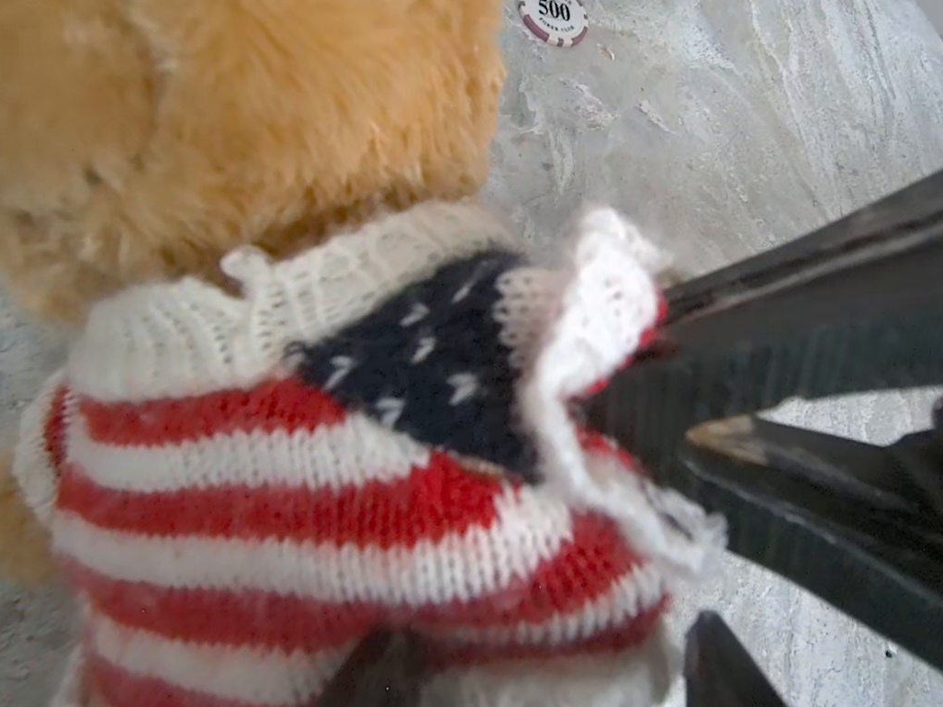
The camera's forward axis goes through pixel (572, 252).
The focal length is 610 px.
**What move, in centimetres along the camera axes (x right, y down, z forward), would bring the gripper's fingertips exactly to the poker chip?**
[0.6, -19.4, 23.8]

